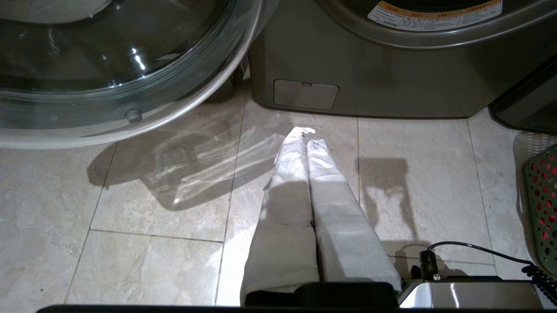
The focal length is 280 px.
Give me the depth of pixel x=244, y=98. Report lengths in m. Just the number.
0.852
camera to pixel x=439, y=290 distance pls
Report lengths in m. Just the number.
0.434
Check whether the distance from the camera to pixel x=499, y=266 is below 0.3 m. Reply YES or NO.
NO
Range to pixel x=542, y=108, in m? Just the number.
0.750
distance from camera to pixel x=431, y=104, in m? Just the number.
0.765
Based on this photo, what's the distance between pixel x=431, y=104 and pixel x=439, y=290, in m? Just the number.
0.513
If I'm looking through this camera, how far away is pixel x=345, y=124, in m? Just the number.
0.832
